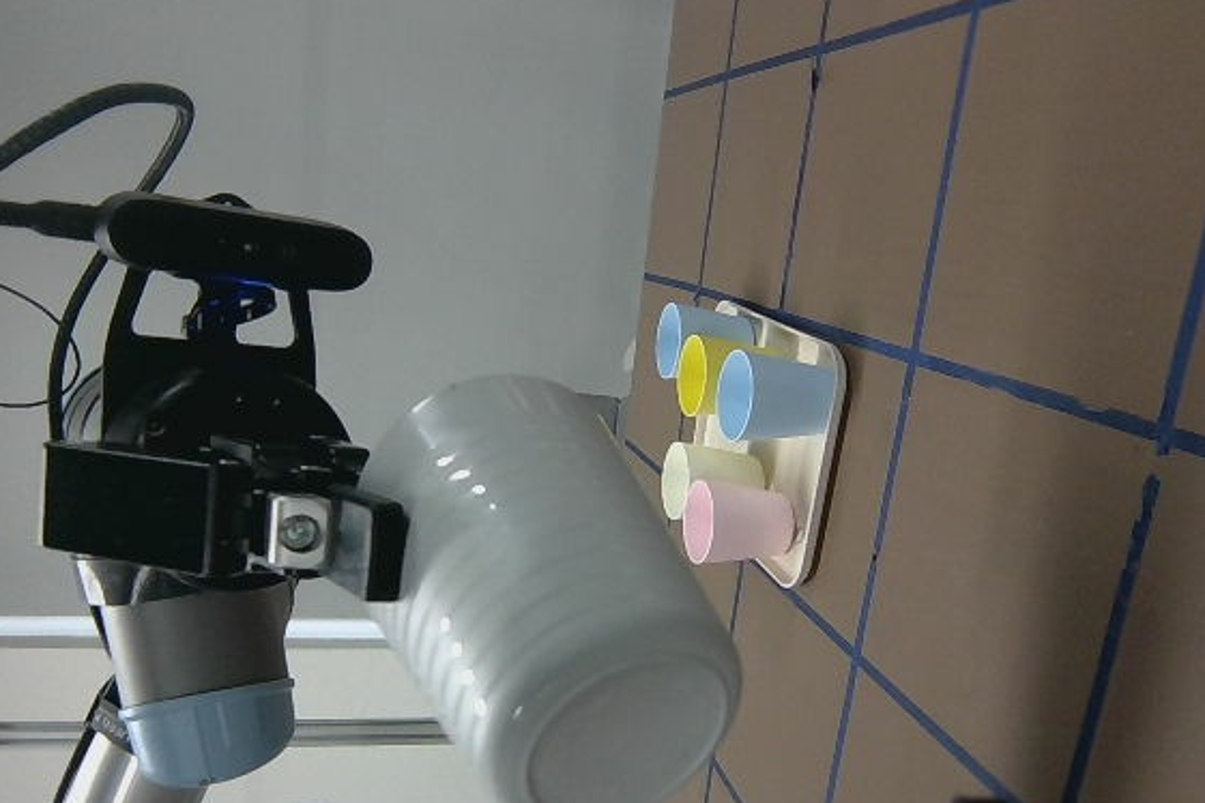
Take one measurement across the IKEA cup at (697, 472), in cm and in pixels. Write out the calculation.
True size ≈ 8.5 cm
Edge pixels: (662, 486), (745, 455)
Size in pixels = sqrt((745 - 662)^2 + (486 - 455)^2) = 89 px
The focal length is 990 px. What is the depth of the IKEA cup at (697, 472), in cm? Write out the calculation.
Distance from the camera = focal length * true size / size in pixels = 990 * 8.5 / 89 = 94.6 cm
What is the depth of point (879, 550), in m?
0.759
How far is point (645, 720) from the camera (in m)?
0.233
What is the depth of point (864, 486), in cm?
78.2
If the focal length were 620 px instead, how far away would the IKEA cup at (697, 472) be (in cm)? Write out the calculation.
Distance from the camera = focal length * true size / size in pixels = 620 * 8.5 / 89 = 59.2 cm
